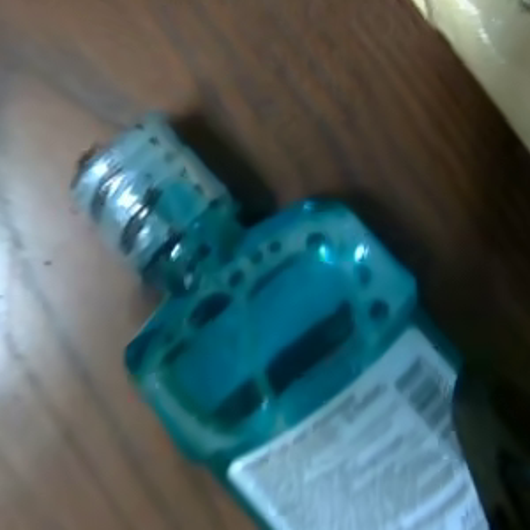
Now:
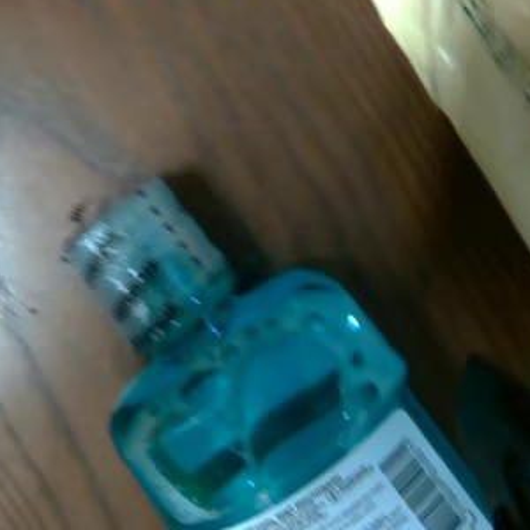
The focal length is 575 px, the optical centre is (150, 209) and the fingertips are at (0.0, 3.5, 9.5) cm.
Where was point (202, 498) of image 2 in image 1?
[219, 427]
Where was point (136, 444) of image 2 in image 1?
[151, 373]
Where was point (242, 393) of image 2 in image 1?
[252, 317]
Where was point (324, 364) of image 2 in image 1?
[333, 285]
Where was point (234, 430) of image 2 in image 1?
[245, 355]
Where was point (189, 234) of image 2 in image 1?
[189, 163]
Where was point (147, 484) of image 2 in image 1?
[164, 416]
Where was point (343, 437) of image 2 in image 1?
[356, 358]
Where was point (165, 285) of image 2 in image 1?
[168, 211]
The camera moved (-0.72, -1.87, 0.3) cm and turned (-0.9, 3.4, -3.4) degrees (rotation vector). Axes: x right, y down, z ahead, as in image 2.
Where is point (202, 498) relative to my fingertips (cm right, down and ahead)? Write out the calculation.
Same point in image 1: (219, 427)
Lens distortion: small
Corrected for the turn = (219, 427) rotated by (0.9, -3.4, 3.4) degrees = (172, 418)
Parallax in y = 418 − 498 = -80 px
Pixels from centre = 418 − 209 = 209 px
Depth = (focal length × move down − pixels from centre × move ahead) / parallax = (575 × (-1.87) − 209 × 0.3) / (-80) = (-1075.25 − 62.7) / (-80) = -1137.95 / (-80) = 14.2 cm
Right of the camera = (x − centre x) × depth / focal length = (202 − 150) × 14.2 / 575 = 1.3 cm
Down from the camera = (y − centre y) × depth / focal length = (498 − 209) × 14.2 / 575 = 7.1 cm
From the fingertips = (right, down, depth) − fingertips = (1.3, 7.1, 14.2) − (0.0, 3.5, 9.5) = (1.3, 3.6, 4.7) cm
Between the fingers? no
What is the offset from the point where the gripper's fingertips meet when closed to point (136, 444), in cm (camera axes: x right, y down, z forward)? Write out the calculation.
Same point in image 1: (151, 373)
Lens distortion: small
Corrected for the turn = (151, 373) rotated by (0.9, -3.4, 3.4) degrees = (107, 362)
Parallax in y = 362 − 444 = -82 px
Pixels from centre = 362 − 209 = 153 px
Depth = (focal length × move down − pixels from centre × move ahead) / parallax = (575 × (-1.87) − 153 × 0.3) / (-82) = (-1075.25 − 45.9) / (-82) = -1121.15 / (-82) = 13.7 cm
Right of the camera = (x − centre x) × depth / focal length = (136 − 150) × 13.7 / 575 = -0.3 cm
Down from the camera = (y − centre y) × depth / focal length = (444 − 209) × 13.7 / 575 = 5.6 cm
From the fingertips = (right, down, depth) − fingertips = (-0.3, 5.6, 13.7) − (0.0, 3.5, 9.5) = (-0.3, 2.1, 4.2) cm
Between the fingers? no
